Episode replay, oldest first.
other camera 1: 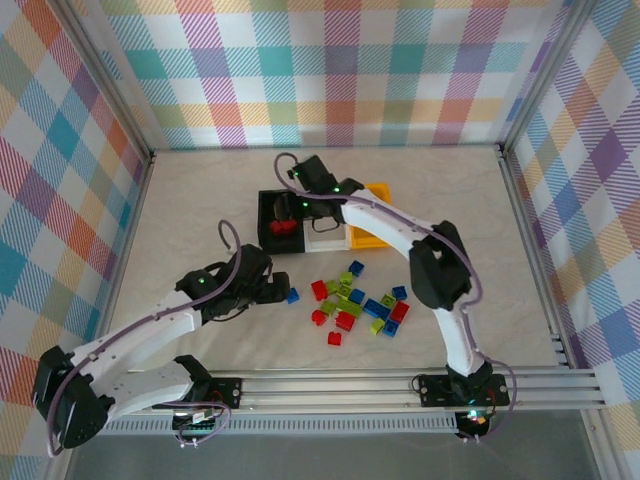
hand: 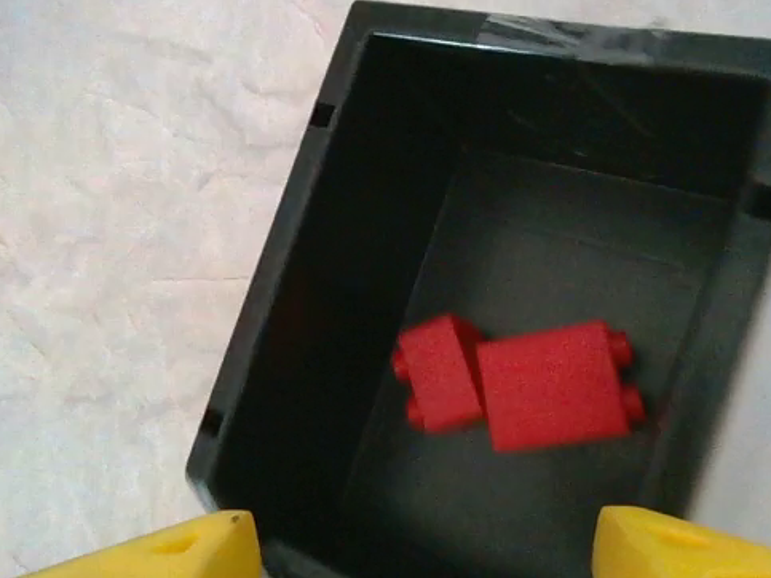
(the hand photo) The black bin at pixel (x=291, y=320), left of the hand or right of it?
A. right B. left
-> B
